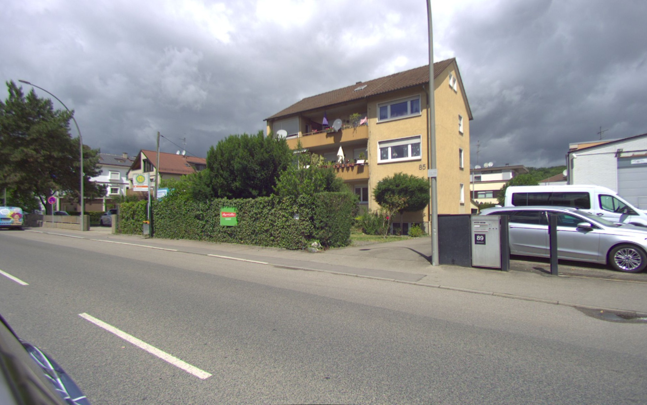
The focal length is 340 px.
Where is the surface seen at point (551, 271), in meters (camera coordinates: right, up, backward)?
(5.32, -1.55, -7.66)

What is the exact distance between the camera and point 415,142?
21.9m

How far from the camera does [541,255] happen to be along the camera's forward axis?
9.17 m

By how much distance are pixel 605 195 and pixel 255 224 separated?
1470 cm

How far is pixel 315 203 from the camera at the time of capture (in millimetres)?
12564

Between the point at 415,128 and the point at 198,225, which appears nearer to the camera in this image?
the point at 198,225

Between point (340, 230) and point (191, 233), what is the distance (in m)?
7.71

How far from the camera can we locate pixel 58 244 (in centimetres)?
1520

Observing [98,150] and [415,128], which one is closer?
[415,128]

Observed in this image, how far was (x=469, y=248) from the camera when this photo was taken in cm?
842

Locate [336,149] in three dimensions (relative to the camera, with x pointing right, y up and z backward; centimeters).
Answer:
(148, 404, -2690)

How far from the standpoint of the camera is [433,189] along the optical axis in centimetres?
2096

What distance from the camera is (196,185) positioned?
15.8m

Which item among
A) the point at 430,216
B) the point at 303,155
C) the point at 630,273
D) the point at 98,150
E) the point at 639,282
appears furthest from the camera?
the point at 98,150

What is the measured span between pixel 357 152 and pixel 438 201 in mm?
7413

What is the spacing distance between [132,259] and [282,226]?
4887mm

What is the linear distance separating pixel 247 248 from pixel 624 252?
36.7 feet

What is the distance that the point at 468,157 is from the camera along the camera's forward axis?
28476 mm

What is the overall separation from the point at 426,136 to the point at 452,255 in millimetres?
14125

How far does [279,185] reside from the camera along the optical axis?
14639 millimetres

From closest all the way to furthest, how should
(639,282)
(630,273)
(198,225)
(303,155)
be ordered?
1. (639,282)
2. (630,273)
3. (303,155)
4. (198,225)

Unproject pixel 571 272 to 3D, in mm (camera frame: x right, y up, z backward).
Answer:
(5585, -1521, -7434)

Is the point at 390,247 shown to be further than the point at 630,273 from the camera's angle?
Yes
